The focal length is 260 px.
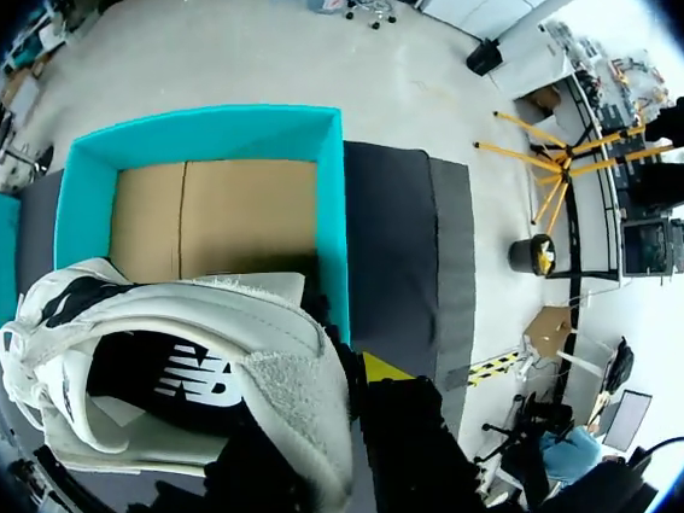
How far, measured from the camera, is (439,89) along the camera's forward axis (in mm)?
1384

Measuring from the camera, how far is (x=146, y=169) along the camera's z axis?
0.304m

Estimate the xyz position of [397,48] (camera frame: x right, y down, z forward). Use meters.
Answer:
(0.388, -1.474, 1.321)

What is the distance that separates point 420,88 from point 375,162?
55.21 inches

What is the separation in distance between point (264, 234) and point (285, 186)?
0.078 metres

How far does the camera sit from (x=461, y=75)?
57.41 inches

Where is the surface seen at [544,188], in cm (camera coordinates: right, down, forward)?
(174.3, -59.3, 161.5)

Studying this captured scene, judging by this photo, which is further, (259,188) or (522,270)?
(522,270)

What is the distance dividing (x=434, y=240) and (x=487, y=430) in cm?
196.4

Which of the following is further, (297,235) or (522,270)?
(522,270)

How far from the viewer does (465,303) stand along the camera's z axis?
446 millimetres

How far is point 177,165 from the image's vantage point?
0.320 m

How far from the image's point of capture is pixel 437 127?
135.2cm

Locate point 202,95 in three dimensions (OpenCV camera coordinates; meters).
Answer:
(-0.759, -0.875, 1.019)

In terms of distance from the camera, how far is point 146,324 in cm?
6.5

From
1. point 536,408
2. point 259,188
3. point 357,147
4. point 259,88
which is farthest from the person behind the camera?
point 536,408

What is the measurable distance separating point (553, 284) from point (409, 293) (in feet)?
6.782

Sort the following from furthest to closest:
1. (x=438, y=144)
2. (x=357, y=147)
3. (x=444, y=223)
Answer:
(x=438, y=144) → (x=444, y=223) → (x=357, y=147)

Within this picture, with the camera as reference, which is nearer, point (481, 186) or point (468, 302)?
point (468, 302)

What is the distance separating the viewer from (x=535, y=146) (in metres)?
1.576

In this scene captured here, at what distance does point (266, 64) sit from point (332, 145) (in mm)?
1360

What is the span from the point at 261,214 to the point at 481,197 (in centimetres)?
148.6

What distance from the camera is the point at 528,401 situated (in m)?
1.476
